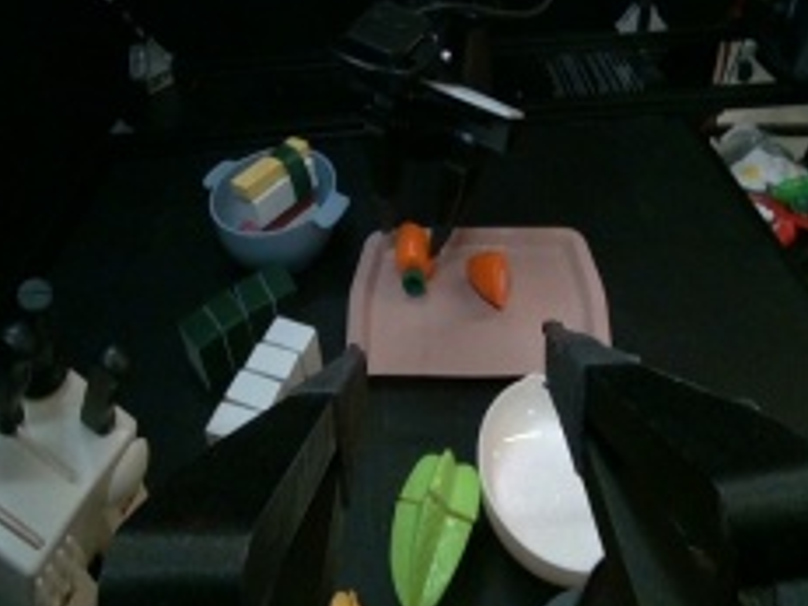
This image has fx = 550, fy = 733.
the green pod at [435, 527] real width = 0.045 m.
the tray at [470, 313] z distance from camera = 0.476 m.
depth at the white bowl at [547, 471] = 0.369 m.
